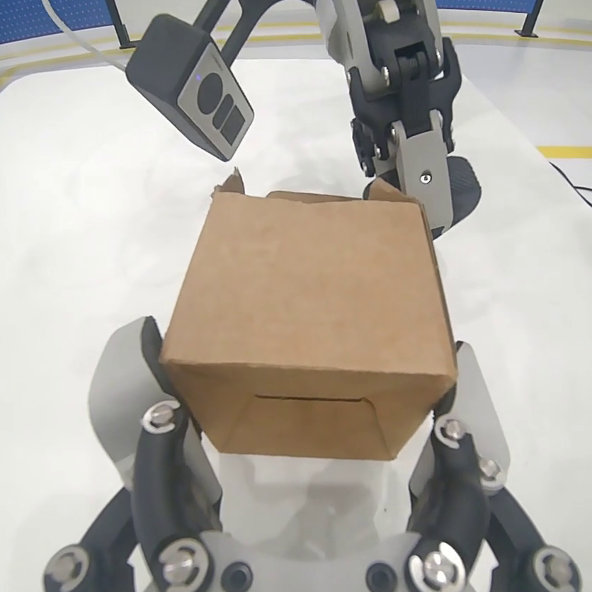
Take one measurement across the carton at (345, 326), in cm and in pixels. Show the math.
Real size ≈ 8.2 cm
Opposite edges: (170, 319), (451, 331)
Size in pixels = √((451 − 170)² + (331 − 319)²) = 281 px
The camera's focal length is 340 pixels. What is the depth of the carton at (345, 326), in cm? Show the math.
Distance = focal length × real size ÷ size in pixels = 340 × 8.2 ÷ 281 = 9.9 cm
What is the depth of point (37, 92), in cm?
37.5
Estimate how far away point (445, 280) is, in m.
0.22
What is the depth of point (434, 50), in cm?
12.8
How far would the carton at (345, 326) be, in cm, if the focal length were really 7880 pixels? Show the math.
Distance = focal length × real size ÷ size in pixels = 7880 × 8.2 ÷ 281 = 230.0 cm
